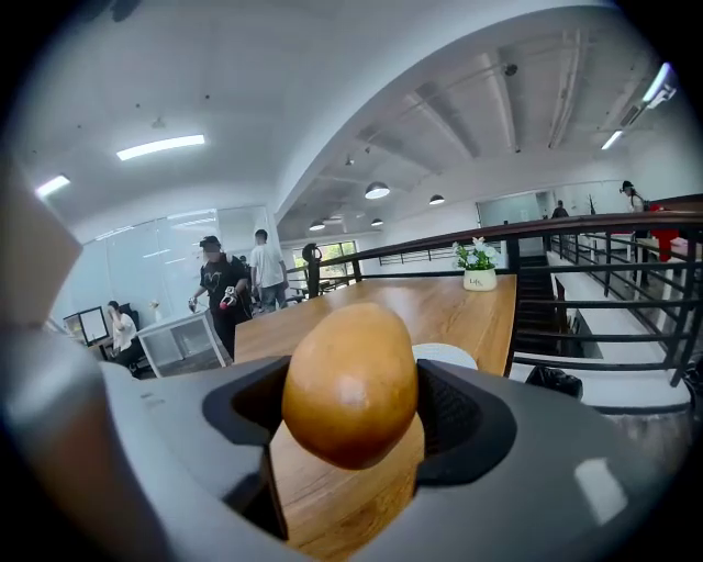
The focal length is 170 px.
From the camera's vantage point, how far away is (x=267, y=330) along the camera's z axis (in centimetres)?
59.2

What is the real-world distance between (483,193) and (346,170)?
3.650 metres

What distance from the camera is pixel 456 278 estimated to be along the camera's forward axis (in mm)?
720

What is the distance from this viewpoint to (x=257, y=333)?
0.586 m

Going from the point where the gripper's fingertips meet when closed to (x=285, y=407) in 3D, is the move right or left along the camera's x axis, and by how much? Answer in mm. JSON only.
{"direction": "left", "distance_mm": 24}

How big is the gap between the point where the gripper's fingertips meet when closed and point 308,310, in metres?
0.715

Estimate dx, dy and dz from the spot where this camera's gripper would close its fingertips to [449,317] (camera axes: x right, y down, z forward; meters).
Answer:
(0.260, 0.054, 0.285)

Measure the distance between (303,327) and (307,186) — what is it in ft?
6.938

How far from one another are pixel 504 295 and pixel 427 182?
542.8 cm

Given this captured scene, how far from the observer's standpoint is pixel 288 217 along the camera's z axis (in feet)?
15.106

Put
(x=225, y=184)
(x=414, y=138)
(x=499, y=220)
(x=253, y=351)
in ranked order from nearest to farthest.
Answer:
1. (x=253, y=351)
2. (x=225, y=184)
3. (x=414, y=138)
4. (x=499, y=220)

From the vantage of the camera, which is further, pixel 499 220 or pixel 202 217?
pixel 499 220

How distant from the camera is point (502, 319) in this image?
0.298 meters

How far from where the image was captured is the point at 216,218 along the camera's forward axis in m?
2.252

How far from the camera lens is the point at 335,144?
1.329 meters

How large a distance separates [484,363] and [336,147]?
1879mm

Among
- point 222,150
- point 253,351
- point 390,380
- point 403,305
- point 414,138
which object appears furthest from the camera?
point 414,138

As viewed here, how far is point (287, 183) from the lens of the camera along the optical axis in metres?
2.210

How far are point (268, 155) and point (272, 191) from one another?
0.707m

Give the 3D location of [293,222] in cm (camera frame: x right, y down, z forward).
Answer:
(-180.2, -166.5, 473.2)

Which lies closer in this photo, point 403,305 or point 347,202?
point 403,305

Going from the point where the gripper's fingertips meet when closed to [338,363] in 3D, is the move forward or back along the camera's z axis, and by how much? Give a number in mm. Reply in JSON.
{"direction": "back", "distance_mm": 44}

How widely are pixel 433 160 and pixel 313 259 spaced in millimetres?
4411

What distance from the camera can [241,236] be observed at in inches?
101.89

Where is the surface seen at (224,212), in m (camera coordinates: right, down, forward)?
(-2.220, -1.118, 2.330)

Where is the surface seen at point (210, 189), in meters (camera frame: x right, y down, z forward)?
(-2.393, -1.472, 2.064)

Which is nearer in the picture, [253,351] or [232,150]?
[253,351]
